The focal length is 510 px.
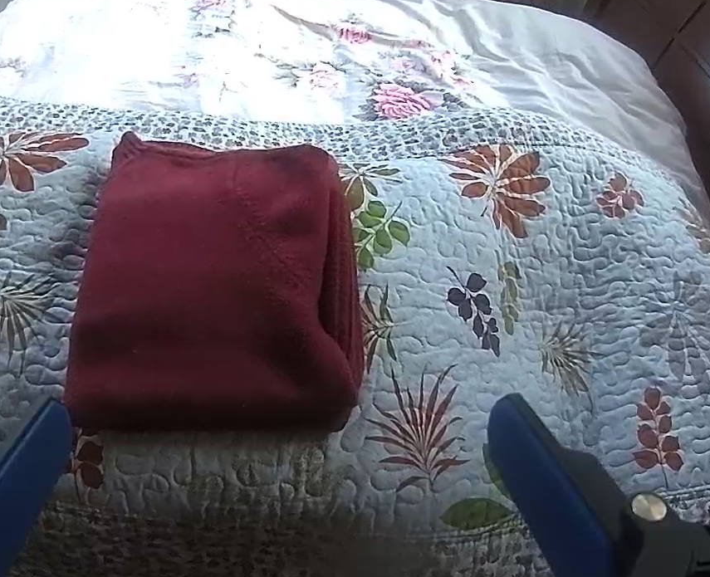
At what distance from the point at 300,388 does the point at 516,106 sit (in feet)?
2.82

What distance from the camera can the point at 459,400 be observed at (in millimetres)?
443

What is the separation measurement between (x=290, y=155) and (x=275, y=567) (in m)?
0.40

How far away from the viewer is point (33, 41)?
109.6 centimetres

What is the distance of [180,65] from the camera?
41.74 inches

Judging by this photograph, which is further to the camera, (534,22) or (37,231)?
(534,22)

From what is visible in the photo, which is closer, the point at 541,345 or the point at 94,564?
the point at 94,564

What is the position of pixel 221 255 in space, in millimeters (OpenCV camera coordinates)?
(-122, -30, 447)

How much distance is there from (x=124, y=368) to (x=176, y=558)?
0.574 feet

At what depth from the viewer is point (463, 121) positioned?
70.7 centimetres

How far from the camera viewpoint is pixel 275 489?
37.2cm

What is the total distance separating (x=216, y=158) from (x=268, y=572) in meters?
0.42

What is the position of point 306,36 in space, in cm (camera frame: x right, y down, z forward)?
(-10.8, -63.5, 115.4)

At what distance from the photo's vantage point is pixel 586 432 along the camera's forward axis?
51.3cm

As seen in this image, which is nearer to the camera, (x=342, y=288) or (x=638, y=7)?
(x=342, y=288)

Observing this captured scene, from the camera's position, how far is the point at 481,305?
0.52 meters

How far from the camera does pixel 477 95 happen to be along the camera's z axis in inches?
39.84

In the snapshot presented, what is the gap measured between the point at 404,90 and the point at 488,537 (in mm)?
893

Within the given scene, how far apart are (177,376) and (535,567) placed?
1.290 ft

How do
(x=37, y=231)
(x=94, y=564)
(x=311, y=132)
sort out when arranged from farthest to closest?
(x=311, y=132)
(x=37, y=231)
(x=94, y=564)

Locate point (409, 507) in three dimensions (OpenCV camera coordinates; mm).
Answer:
(50, 180, 387)

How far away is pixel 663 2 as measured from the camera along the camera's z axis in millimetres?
1083

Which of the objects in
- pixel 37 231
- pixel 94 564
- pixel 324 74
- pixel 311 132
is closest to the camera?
pixel 94 564
